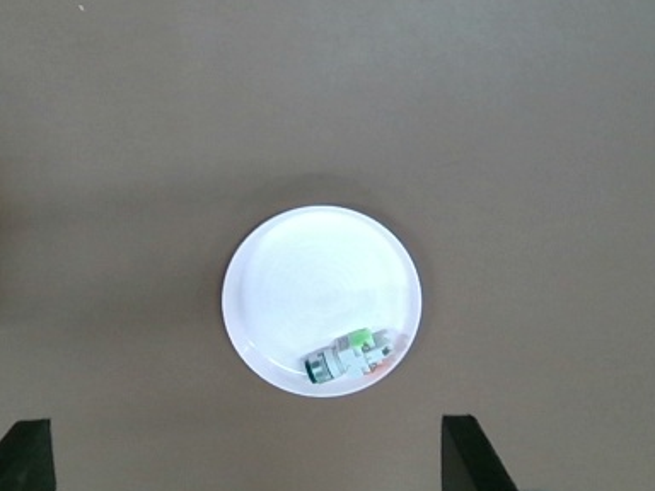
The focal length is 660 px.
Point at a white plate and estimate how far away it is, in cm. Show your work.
Location: (318, 273)
Edge pixels: (222, 301), (420, 301)
Apparent size = 420 - 222 = 198 px
Actual size ≈ 18.5 cm
Depth = focal length · actual size / apparent size = 660 · 18.5 / 198 = 61.7 cm
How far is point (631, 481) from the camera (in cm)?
65.0
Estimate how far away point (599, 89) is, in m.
0.593
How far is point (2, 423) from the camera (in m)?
0.663
